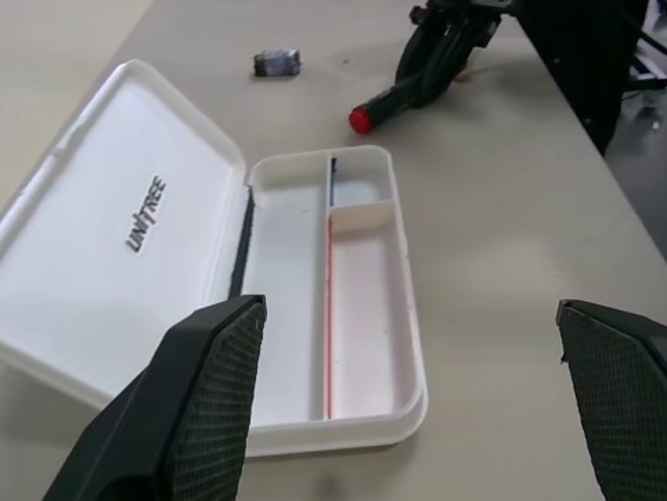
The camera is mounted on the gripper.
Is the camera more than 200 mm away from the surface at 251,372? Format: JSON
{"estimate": false}
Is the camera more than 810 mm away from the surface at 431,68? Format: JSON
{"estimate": false}
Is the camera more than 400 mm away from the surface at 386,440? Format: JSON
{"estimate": false}
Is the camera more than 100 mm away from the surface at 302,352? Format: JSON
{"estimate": true}
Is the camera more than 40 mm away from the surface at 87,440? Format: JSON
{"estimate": true}
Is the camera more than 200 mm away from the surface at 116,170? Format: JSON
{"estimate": true}
